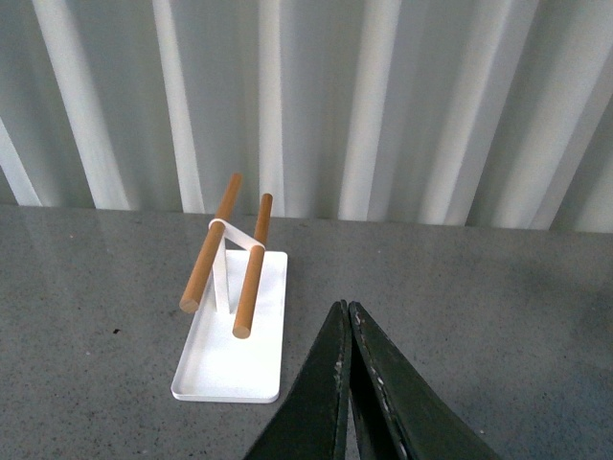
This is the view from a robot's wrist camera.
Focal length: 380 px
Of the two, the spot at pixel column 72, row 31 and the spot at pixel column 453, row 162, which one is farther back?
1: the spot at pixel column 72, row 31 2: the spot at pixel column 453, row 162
2
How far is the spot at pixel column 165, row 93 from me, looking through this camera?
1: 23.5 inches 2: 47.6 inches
1
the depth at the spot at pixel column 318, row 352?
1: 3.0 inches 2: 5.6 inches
1
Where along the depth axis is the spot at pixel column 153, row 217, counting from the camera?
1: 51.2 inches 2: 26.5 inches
2
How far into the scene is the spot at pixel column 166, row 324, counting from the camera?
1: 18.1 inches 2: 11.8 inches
1
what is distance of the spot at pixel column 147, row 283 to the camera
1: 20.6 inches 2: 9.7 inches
1
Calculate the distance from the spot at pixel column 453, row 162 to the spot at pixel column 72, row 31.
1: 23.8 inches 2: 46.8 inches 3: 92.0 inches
1
